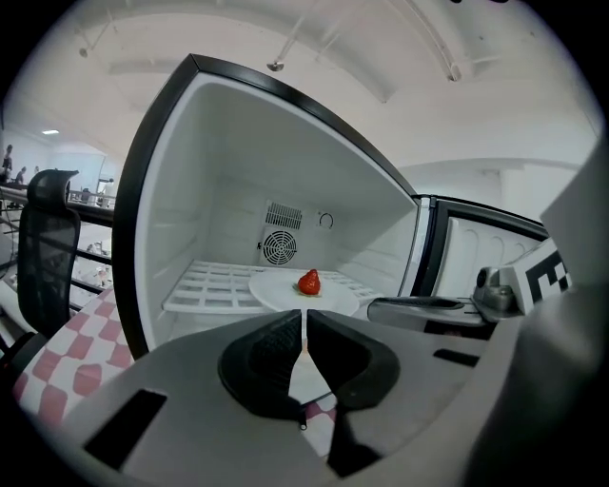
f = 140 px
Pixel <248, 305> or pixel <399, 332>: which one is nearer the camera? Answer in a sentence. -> The closer one is pixel <399, 332>.
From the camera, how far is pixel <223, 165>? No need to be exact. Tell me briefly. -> About 21 cm from the camera.
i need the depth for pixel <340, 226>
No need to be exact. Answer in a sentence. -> The camera is 40 cm from pixel <340, 226>.
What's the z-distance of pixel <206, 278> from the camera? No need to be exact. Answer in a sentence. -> I'd estimate 18 cm.
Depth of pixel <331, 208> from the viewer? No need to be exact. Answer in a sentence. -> That's 38 cm.
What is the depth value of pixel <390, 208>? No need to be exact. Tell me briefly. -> Looks like 27 cm.
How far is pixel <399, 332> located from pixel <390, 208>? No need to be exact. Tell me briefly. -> roughly 27 cm
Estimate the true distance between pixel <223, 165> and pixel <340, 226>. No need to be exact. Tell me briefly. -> Somewhere around 32 cm.
